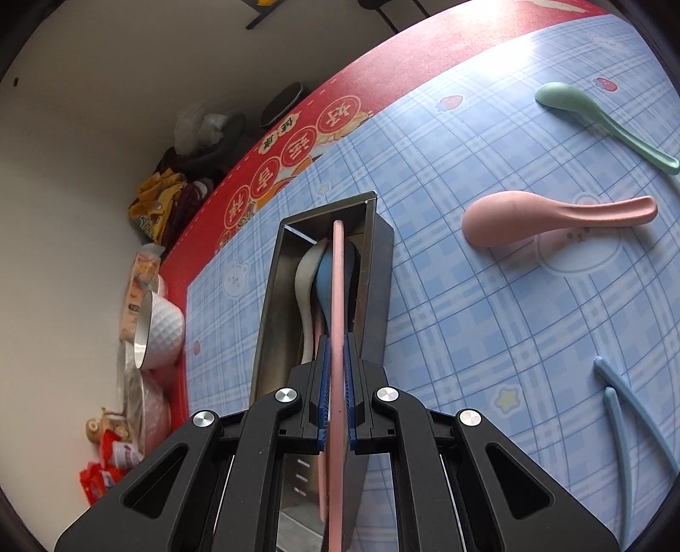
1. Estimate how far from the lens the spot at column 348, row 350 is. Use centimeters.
Approximately 10.8 cm.
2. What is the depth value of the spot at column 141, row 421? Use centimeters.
Approximately 31.5 cm.
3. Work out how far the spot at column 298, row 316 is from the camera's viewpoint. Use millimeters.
Approximately 222 mm.
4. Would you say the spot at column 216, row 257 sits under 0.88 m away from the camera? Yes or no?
Yes.
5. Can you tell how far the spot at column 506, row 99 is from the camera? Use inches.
Approximately 6.0 in.
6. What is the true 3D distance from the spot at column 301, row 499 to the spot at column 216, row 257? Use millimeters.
Approximately 356 mm.
